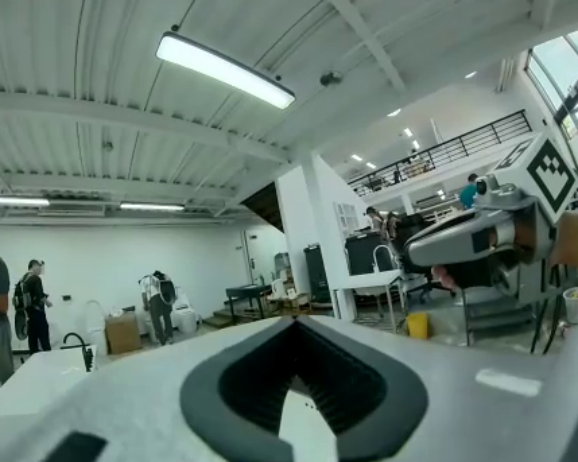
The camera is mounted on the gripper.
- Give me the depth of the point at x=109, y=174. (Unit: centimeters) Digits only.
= 255.5
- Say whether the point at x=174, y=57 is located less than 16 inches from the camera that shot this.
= nope
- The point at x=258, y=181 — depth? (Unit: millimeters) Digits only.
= 3641
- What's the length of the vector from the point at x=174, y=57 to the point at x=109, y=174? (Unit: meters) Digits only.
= 2.647
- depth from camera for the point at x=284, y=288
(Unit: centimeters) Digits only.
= 304.1
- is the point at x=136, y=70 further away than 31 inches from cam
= yep
